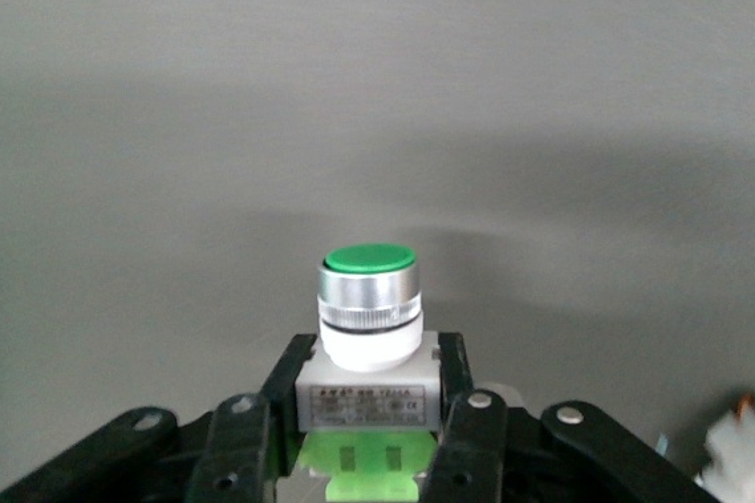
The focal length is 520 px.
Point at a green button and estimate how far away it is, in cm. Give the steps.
Pixel: (360, 258)
Edges: (324, 262), (414, 256)
Span in pixels = sqrt((414 - 324)^2 + (262 - 256)^2) = 90 px
Actual span ≈ 2.4 cm
Distance = focal length * actual span / span in pixels = 520 * 2.4 / 90 = 13.9 cm
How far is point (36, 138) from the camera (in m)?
0.212
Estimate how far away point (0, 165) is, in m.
0.217
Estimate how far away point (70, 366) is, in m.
0.240
